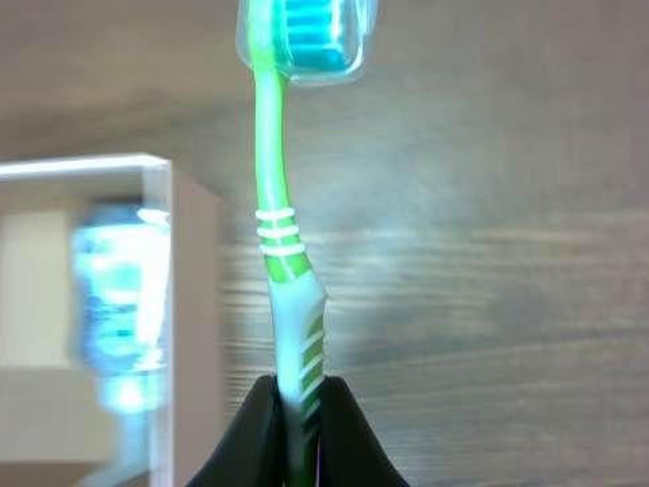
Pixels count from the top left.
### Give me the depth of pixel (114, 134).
32.0 cm

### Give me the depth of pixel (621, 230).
29.5 cm

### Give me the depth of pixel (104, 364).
25.6 cm

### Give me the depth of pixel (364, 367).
29.4 cm

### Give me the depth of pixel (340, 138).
31.1 cm

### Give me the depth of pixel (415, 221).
30.2 cm

